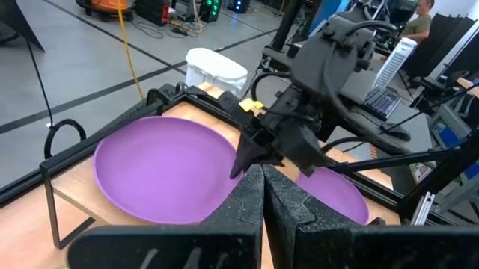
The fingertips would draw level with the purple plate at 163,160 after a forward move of 228 millimeters.
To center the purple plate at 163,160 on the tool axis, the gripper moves 126 millimeters left and 100 millimeters down.
